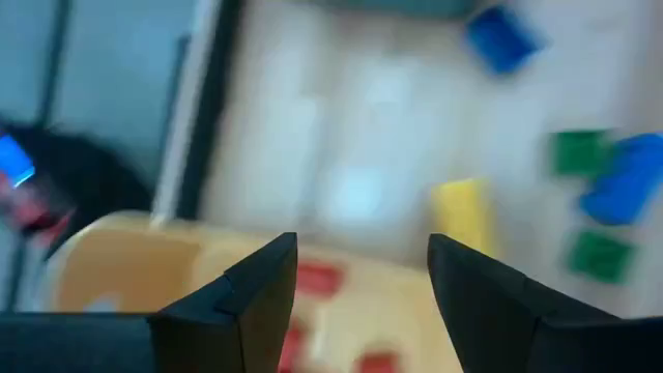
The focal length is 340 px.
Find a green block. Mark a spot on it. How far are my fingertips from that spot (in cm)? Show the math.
Where the fingertips would meet: pixel (365, 247), depth: about 11.0 cm
Green block: pixel (602, 254), depth: about 23.1 cm
Ahead = object depth - fingertip depth = 23.1 - 11.0 = 12.1 cm
Right of the fingertips: about 17.7 cm
Down from the fingertips: about 2.6 cm
Distance = sqrt(ahead^2 + right^2 + down^2) = sqrt(12.1^2 + 17.7^2 + 2.6^2) = 21.6 cm
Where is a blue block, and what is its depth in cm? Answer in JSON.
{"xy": [502, 42], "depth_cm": 24.9}
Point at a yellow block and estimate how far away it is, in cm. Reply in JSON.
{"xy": [461, 211], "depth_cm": 24.8}
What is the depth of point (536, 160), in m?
0.26
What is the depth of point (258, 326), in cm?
6.8
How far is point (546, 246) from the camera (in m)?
0.26
